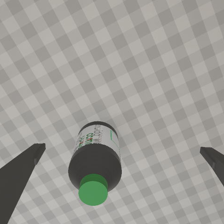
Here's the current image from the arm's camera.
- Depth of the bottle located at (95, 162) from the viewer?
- Around 9.9 inches
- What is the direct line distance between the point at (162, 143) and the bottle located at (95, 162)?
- Around 5.7 inches
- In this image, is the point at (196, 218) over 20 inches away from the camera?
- No
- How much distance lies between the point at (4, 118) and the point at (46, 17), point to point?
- Around 6.2 inches
